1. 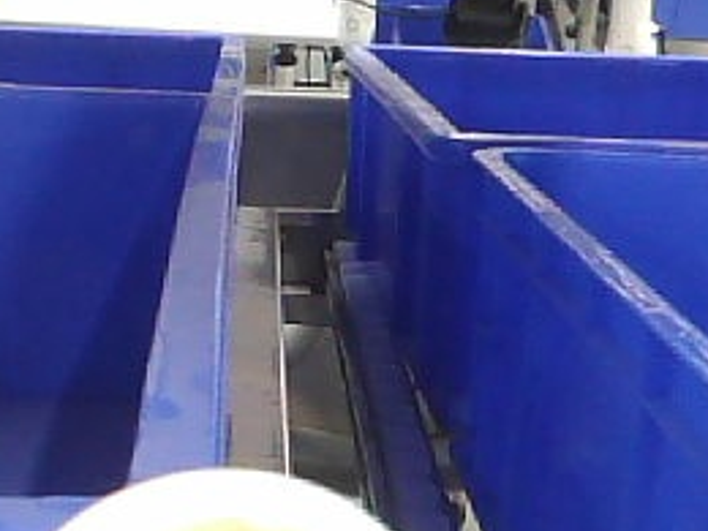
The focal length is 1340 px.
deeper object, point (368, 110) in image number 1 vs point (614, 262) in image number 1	point (368, 110) in image number 1
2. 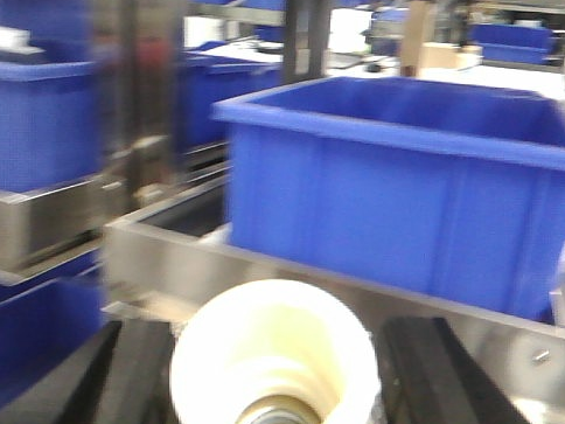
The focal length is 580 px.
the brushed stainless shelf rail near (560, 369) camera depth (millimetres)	510
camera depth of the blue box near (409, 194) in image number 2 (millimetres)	524
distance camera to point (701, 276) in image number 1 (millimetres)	699
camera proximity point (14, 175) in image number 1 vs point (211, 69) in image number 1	point (14, 175) in image number 1
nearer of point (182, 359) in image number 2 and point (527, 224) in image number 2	point (182, 359) in image number 2
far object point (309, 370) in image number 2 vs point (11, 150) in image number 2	point (11, 150) in image number 2
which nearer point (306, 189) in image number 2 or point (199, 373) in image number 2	point (199, 373) in image number 2
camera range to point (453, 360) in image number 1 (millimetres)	697
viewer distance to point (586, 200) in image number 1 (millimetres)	679
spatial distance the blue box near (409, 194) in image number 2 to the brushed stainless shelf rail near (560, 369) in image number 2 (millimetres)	196
